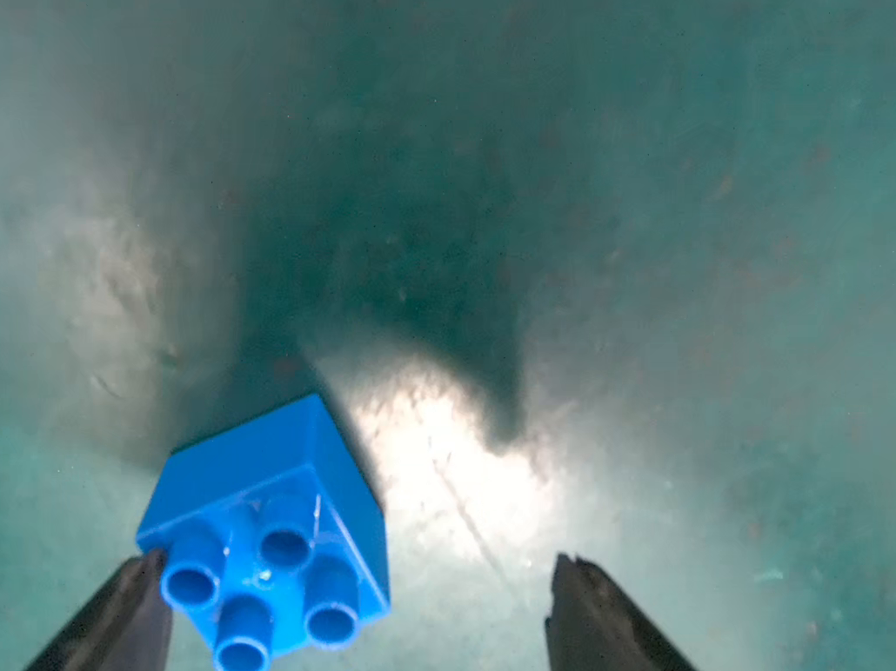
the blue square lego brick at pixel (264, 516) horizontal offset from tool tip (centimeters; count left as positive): 1.5
